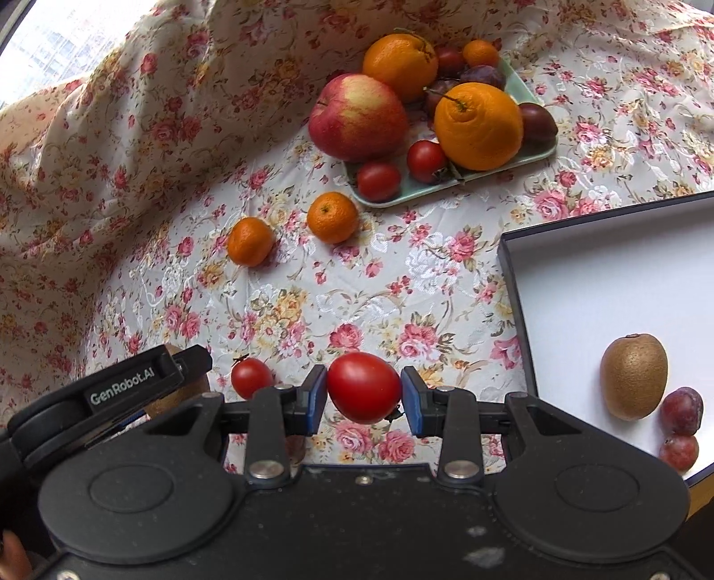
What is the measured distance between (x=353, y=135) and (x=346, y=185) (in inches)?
2.51

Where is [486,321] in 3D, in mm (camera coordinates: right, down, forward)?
(85, 21, 225)

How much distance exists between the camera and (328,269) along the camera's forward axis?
0.877ft

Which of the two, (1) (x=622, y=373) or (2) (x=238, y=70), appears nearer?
(1) (x=622, y=373)

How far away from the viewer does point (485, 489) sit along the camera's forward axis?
0.050m

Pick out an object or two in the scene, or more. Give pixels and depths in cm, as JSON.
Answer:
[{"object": "white-lined box", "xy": [603, 286], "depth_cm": 20.0}, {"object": "red tomato", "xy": [364, 387], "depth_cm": 12.0}]

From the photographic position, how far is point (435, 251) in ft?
0.803

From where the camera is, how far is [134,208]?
0.316 meters

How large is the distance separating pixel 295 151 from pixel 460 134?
0.540ft

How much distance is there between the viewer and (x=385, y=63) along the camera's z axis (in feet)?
0.736

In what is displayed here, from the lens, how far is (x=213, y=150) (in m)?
0.313

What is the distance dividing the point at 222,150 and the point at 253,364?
9.34 inches

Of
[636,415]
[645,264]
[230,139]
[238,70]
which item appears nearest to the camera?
[636,415]

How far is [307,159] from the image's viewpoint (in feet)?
0.974

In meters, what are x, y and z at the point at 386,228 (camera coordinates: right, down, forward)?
(0.016, -0.051, 0.261)

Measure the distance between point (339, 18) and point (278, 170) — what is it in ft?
0.518

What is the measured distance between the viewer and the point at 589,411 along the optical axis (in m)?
0.188

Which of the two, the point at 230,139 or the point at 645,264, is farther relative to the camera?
the point at 230,139
